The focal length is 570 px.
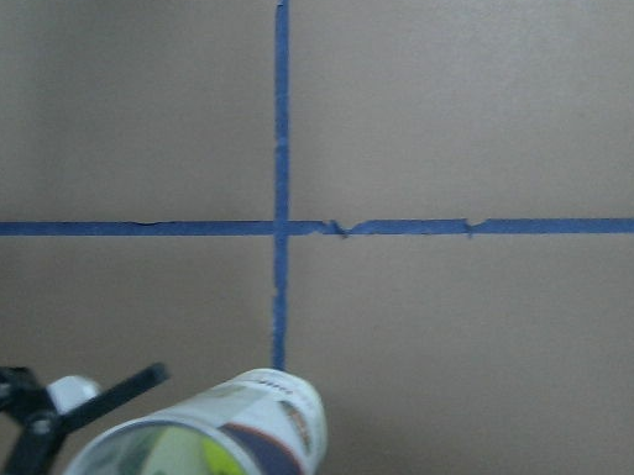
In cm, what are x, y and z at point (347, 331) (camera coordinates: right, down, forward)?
(2.1, 6.4, 38.7)

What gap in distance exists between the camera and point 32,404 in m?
0.203

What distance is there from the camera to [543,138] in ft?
1.284

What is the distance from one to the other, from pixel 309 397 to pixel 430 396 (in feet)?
0.273

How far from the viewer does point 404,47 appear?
0.403m

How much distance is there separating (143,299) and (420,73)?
0.250m

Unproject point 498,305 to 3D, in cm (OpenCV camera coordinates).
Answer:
(12.0, 4.5, 38.3)

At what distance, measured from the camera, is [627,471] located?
0.369 m

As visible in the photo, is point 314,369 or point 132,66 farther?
point 132,66

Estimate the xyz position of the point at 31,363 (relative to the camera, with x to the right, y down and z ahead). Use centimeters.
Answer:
(-20.2, 8.9, 39.7)

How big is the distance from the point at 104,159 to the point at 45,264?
0.284 ft

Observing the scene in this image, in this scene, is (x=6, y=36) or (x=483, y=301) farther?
(x=6, y=36)

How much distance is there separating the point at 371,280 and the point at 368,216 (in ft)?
0.144

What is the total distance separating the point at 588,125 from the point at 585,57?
0.047 metres

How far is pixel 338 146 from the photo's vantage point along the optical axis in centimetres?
39.9

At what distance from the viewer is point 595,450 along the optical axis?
37.1 cm

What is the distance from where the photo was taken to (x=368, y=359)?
1.262ft

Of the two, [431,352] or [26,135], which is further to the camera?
[26,135]

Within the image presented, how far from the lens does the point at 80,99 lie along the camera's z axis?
1.356 feet

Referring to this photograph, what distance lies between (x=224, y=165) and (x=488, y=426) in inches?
9.83

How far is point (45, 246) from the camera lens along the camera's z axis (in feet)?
1.328
